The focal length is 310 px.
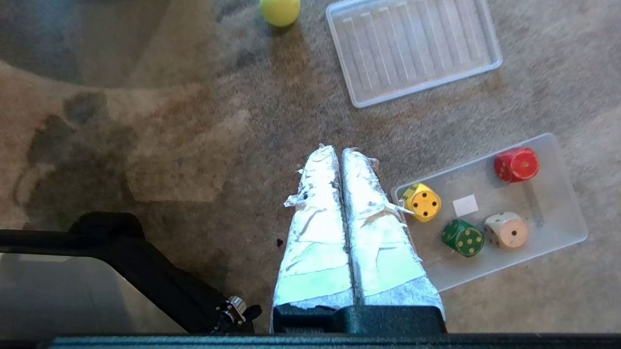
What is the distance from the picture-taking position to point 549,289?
0.566 meters

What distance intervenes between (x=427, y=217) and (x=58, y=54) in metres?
0.711

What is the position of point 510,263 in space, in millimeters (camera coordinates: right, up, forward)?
(320, -141, 493)

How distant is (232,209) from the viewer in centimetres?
56.4

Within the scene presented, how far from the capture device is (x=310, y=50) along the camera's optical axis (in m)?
0.554

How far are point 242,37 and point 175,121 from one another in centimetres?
19.4

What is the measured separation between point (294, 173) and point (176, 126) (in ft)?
0.751

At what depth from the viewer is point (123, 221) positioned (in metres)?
0.514

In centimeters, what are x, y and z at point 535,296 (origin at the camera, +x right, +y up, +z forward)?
(41.5, -22.2, 56.7)

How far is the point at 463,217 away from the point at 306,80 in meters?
0.375

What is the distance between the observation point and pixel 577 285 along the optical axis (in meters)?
0.566

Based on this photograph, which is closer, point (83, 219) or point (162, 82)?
point (83, 219)

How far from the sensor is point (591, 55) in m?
0.556

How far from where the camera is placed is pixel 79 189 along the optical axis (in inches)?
22.29

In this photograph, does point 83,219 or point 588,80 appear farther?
point 588,80

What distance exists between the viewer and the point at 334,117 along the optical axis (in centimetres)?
55.7

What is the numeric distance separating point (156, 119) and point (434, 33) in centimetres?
52.4

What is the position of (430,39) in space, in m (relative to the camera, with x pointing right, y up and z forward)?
(0.214, 0.243, 0.551)

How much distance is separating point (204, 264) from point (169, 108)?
0.953ft

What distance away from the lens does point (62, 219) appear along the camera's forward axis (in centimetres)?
56.8
